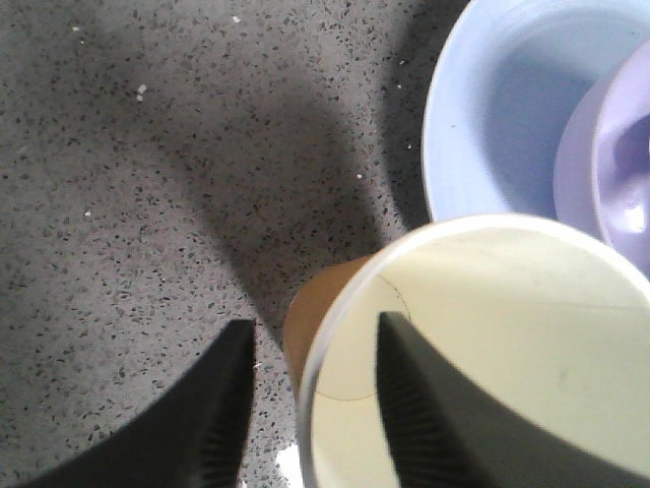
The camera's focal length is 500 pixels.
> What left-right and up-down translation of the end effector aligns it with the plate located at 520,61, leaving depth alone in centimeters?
right 9.9 / up 5.6
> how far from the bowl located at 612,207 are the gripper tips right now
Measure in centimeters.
18.8
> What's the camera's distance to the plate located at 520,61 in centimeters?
23.6
